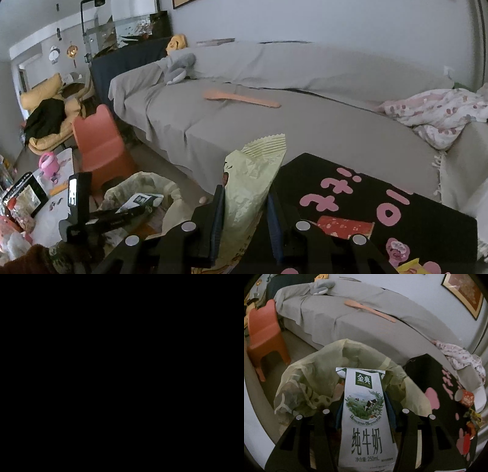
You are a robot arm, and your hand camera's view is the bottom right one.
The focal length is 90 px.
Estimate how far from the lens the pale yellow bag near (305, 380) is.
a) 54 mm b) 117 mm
b) 117 mm
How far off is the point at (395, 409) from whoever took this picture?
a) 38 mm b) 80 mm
b) 80 mm
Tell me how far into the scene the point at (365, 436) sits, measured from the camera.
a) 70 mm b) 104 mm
a) 70 mm
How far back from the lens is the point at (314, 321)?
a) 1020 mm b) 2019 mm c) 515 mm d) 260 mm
c) 515 mm
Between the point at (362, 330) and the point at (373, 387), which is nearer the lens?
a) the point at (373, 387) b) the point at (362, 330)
a) the point at (373, 387)
